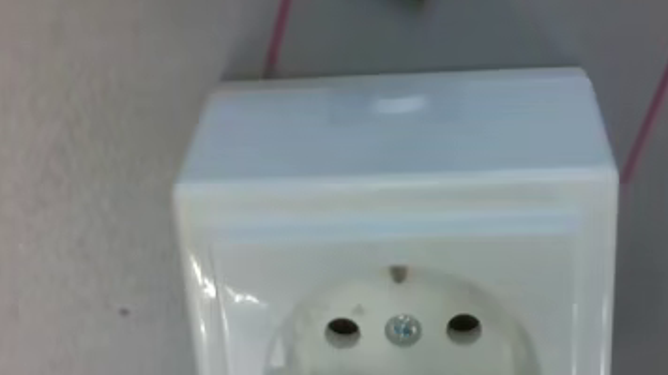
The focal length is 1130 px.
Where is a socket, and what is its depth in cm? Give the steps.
Pixel: (398, 240)
Edges: (190, 307), (610, 298)
Span in the image = sqrt((610 - 190)^2 + (307 - 298)^2) = 420 px
True span: about 5.8 cm
Distance from the camera = focal length * true span / span in the image = 1130 * 5.8 / 420 = 15.6 cm
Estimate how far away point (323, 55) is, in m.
0.191
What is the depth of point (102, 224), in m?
0.207
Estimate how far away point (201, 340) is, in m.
0.160
